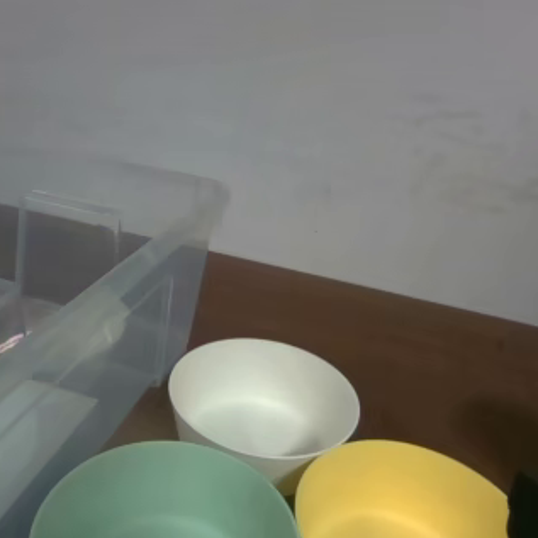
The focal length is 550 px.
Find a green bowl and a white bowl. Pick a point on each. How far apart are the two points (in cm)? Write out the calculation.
Green bowl: at (163, 532), depth ≈ 29.5 cm
White bowl: at (265, 401), depth ≈ 40.4 cm
Offset across the image ≈ 8.2 cm
Depth offset = 40.4 - 29.5 = 10.9 cm
Distance = √(offset across the image² + depth offset²) = √(8.2² + 10.9²) = 13.6 cm
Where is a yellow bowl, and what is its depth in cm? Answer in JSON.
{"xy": [401, 511], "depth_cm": 32.0}
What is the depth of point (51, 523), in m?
0.25
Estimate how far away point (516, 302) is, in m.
0.57
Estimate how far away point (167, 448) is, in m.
0.29
